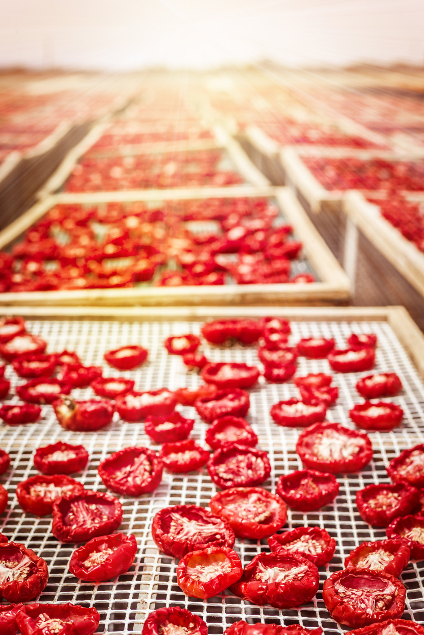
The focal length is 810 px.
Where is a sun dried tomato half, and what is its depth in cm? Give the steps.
Position in the image: (278, 580)
Opposite edges: (231, 585), (319, 578)
Size in the image = sqrt((319 - 231)**2 + (585 - 578)**2) = 88 px
Physical size ~ 4.8 cm
Distance from the camera = focal length * physical size / size in the image = 810 * 4.8 / 88 = 44.2 cm
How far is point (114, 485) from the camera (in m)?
0.53
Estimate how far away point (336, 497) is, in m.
0.53
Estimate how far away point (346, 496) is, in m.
0.53
